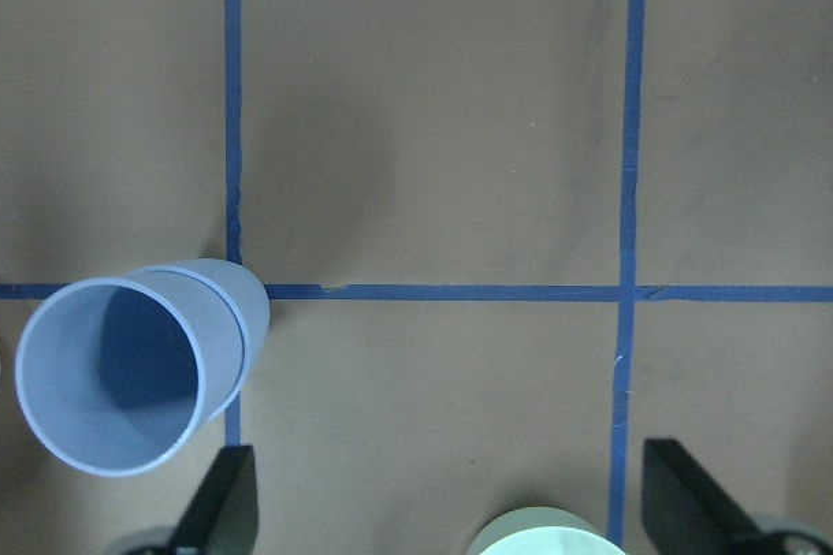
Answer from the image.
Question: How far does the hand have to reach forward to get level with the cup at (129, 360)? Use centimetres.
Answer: Approximately 15.3cm.

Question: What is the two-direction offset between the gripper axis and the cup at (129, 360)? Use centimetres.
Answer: It's 14.7cm to the left and 2.4cm down.

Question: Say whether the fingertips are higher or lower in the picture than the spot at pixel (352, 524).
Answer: In the picture, the fingertips appear higher than the spot at pixel (352, 524).

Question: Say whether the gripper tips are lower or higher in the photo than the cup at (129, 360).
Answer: The gripper tips are lower in the photo.

